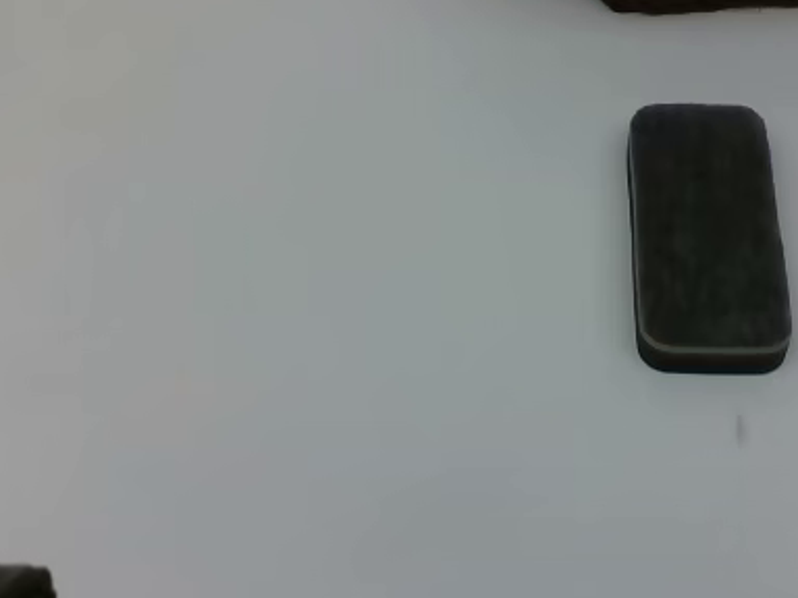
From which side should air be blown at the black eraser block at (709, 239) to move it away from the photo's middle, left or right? Left
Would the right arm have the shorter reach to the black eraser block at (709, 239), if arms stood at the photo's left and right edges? Yes
